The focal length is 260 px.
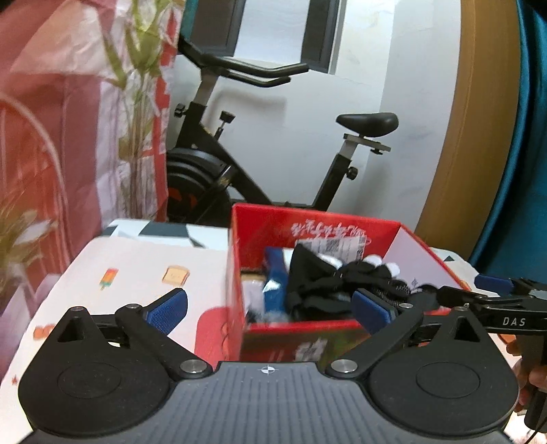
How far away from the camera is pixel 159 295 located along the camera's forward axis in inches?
13.75

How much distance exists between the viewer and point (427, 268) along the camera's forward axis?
345 millimetres

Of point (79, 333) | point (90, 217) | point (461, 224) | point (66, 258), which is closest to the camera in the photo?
point (79, 333)

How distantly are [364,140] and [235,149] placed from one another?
1.937ft

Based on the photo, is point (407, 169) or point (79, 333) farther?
point (407, 169)

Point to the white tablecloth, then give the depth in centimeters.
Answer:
[143,273], 38.4 centimeters

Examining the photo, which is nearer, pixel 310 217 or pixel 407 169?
pixel 310 217

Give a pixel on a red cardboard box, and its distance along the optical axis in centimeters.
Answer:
[307,226], 39.8 centimeters

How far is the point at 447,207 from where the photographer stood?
0.689m

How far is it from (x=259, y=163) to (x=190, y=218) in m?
0.442

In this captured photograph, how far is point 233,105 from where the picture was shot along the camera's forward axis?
3.515 feet

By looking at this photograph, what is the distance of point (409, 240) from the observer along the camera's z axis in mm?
401

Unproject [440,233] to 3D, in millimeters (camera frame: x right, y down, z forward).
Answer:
(590, 13, 736)

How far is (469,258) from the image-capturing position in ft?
2.651

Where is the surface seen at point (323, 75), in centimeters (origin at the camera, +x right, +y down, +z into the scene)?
(25.2, -72.4, 102.5)

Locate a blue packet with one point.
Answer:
[275, 284]

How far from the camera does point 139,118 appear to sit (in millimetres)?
531

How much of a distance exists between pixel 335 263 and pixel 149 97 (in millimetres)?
600

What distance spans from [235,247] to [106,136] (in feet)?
1.252

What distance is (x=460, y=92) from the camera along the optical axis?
0.541 meters
